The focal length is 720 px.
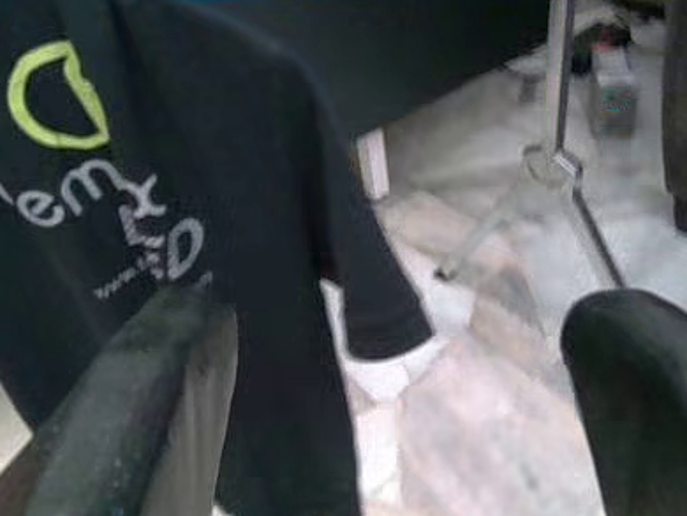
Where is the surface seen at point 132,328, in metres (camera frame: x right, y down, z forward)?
(-0.024, 0.008, 0.081)

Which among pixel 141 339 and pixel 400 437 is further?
pixel 400 437

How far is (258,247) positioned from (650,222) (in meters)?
0.916

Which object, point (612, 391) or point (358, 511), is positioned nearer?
point (612, 391)

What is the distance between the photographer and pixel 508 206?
1.132 metres

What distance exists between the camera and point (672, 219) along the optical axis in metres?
1.167

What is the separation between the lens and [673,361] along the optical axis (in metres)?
0.075

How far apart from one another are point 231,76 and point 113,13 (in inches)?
2.45

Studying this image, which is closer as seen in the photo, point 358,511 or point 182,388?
point 182,388

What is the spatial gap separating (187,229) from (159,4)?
13.6cm

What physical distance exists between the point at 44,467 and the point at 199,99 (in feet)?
1.096

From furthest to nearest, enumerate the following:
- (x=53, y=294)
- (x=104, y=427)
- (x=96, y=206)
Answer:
(x=53, y=294)
(x=96, y=206)
(x=104, y=427)

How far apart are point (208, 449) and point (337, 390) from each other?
462mm

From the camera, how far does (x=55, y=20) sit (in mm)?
351

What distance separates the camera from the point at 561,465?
0.891 meters

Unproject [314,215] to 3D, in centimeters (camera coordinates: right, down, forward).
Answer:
(-1.7, -2.5, 42.8)

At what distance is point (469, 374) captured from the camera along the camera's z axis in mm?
1011

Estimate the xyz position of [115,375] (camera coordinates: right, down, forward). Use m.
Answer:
(-0.022, 0.012, 0.071)

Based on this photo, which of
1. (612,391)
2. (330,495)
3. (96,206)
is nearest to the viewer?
(612,391)

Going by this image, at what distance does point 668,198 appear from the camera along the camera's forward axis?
1.204 metres

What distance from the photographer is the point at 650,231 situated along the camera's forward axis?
1.154m

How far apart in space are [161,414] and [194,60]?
32.3 centimetres

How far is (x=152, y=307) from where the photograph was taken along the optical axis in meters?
0.087
